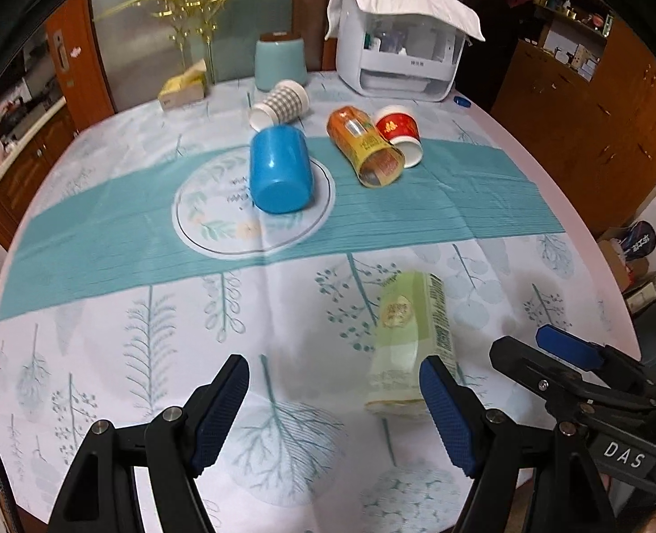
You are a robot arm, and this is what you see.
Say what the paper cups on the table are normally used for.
Holding drinks
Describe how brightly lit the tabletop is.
Bright and evenly lit
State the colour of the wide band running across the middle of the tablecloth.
The band is teal.
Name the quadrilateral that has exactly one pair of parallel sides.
It is a trapezium, also called a trapezoid.
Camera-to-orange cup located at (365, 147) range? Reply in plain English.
The orange cup located at (365, 147) sits 296 mm from the camera.
